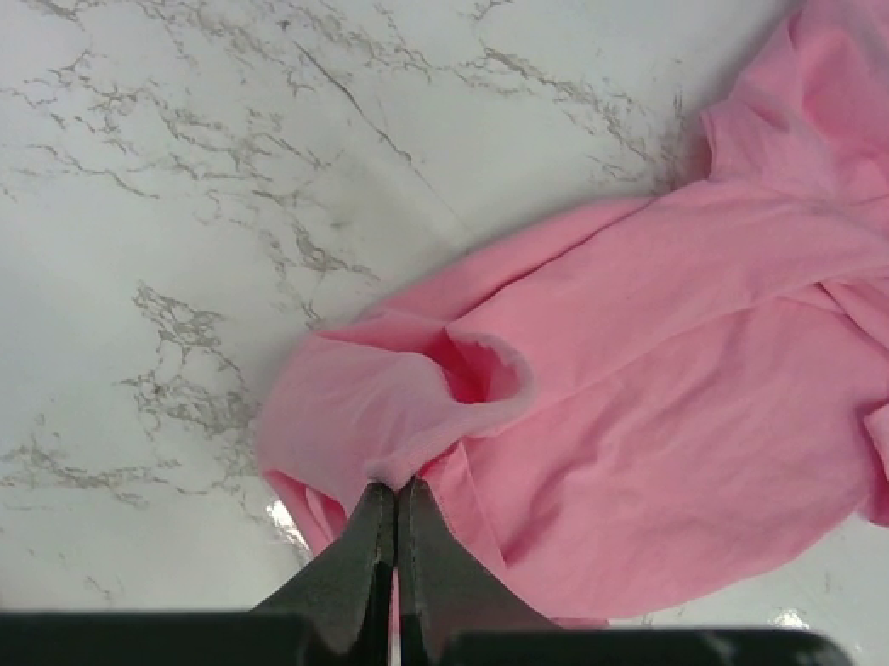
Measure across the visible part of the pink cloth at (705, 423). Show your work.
Physical size ≈ 23.9 cm
Opposite edges: (565, 214), (794, 556)
Size in the image = √((794 − 565)² + (556 − 214)²) = 412 px
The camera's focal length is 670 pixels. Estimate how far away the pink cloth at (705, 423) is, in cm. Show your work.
Depth = focal length × physical size ÷ size in the image = 670 × 23.9 ÷ 412 = 38.9 cm
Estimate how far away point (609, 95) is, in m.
0.368
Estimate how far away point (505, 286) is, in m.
0.352
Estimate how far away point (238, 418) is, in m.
0.363
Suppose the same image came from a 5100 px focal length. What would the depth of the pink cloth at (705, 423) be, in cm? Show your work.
Depth = focal length × physical size ÷ size in the image = 5100 × 23.9 ÷ 412 = 295.8 cm
